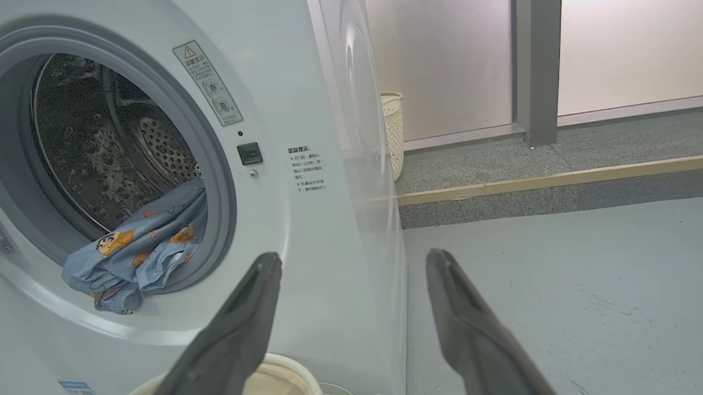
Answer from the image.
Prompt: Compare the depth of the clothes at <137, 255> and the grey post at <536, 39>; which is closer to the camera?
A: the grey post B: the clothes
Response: B

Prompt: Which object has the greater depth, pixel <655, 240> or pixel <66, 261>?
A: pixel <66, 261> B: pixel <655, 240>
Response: B

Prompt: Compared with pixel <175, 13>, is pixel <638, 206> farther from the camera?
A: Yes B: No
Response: A

